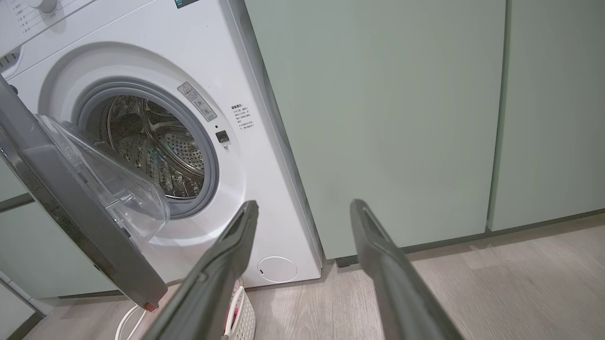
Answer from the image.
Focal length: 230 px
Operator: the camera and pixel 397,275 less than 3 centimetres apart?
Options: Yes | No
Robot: No
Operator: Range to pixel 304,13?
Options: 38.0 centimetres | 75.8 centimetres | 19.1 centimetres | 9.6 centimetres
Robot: 38.0 centimetres
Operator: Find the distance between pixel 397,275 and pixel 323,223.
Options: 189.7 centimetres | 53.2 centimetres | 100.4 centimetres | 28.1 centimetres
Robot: 53.2 centimetres
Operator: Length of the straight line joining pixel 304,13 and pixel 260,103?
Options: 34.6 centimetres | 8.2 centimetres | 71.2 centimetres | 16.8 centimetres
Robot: 16.8 centimetres
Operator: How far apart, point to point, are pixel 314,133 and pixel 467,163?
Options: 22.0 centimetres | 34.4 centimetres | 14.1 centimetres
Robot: 34.4 centimetres
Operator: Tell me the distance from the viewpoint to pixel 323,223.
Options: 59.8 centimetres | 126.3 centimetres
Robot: 59.8 centimetres
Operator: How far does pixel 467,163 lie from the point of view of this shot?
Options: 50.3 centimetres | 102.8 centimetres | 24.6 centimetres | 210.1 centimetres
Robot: 50.3 centimetres
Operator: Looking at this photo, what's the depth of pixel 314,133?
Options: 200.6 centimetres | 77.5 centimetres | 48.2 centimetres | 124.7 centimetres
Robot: 48.2 centimetres
